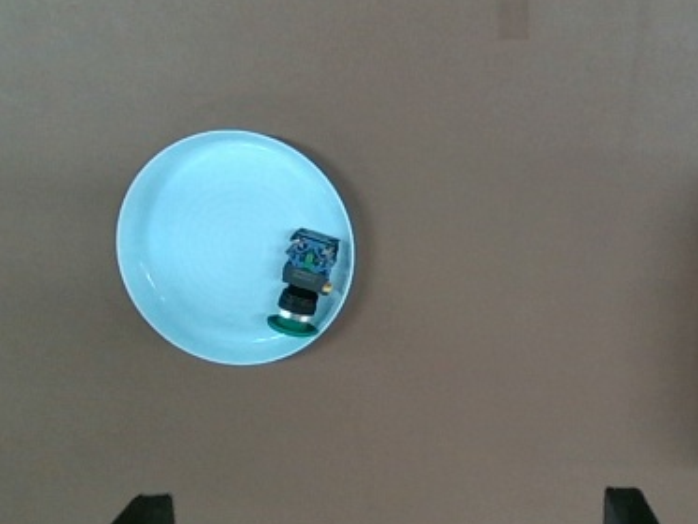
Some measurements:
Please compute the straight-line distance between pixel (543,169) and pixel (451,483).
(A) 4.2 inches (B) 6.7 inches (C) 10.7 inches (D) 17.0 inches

C

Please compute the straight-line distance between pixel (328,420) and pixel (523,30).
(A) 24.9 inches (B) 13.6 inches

B

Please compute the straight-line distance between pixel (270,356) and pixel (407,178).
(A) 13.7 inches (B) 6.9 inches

B

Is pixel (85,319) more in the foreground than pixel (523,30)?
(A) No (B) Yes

A

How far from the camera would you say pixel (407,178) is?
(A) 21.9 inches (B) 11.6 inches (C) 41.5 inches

A

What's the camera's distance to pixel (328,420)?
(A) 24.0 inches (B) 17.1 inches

A

